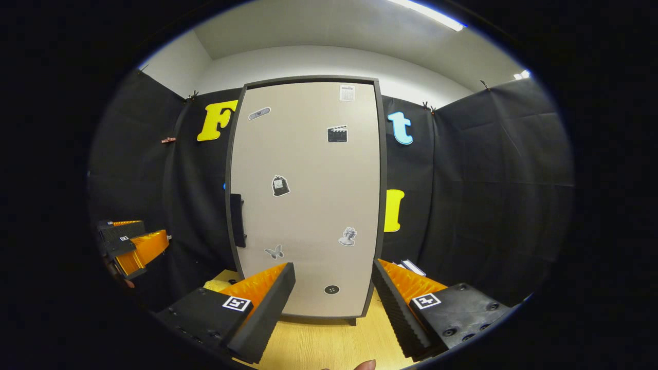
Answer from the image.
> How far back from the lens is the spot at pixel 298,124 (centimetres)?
34.7 cm
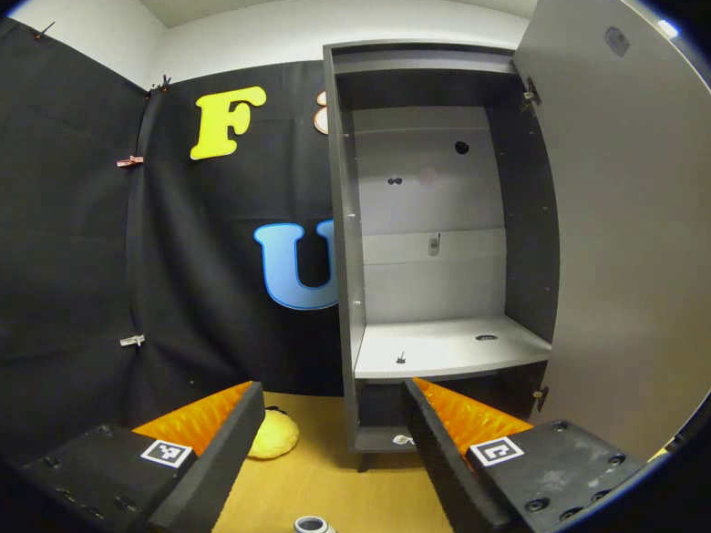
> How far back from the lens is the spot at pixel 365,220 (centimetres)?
67.4 cm
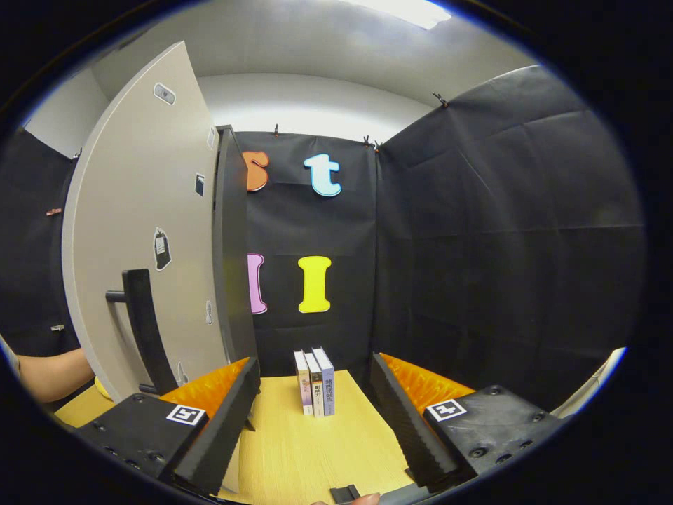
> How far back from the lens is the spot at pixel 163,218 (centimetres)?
20.0 cm
